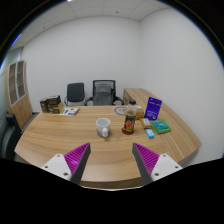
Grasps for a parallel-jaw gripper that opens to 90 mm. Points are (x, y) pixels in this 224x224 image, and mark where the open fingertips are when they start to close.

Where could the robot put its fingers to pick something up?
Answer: [[95, 128], [108, 132]]

